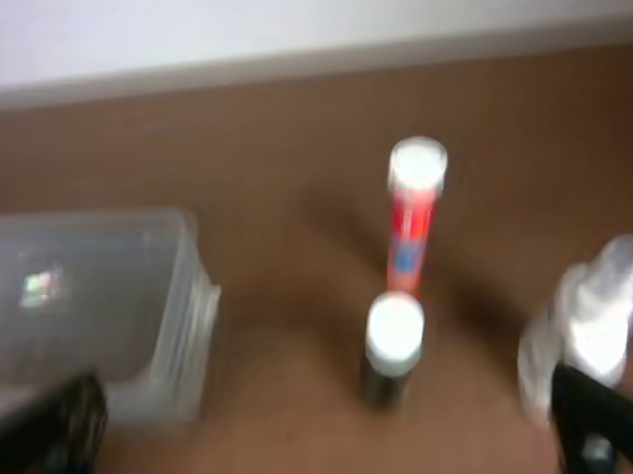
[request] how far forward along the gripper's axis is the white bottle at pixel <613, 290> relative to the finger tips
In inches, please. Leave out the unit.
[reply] 4.4
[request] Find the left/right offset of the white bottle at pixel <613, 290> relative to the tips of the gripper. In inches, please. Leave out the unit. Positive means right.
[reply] 6.0
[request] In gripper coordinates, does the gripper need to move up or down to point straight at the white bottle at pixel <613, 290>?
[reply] down
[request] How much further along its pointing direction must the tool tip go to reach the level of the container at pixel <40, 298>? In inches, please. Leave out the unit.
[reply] 10.2
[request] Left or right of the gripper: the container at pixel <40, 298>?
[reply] left
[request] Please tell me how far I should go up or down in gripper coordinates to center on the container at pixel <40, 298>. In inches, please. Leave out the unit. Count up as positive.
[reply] -5.7
